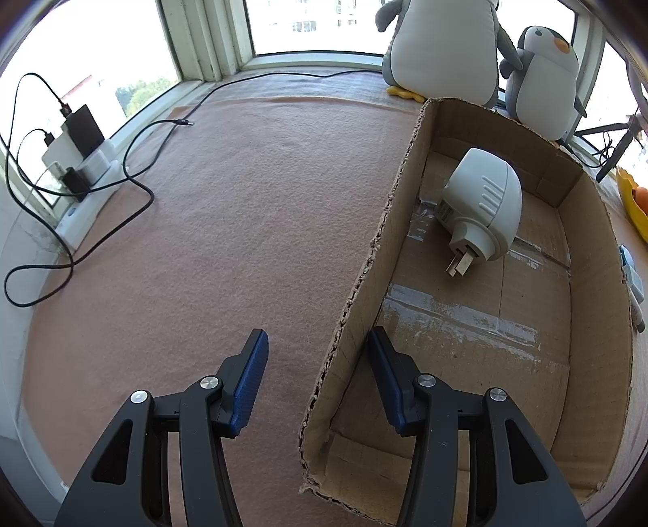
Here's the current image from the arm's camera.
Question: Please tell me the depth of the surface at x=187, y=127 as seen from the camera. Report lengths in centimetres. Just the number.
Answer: 26.8

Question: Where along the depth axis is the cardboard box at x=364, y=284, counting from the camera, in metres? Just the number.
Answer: 0.084

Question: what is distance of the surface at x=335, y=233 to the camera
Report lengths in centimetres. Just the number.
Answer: 16.4

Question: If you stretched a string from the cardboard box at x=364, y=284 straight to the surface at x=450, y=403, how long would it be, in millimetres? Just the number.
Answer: 50

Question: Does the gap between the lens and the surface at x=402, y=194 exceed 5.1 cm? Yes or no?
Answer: Yes

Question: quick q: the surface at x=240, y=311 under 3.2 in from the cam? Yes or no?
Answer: No

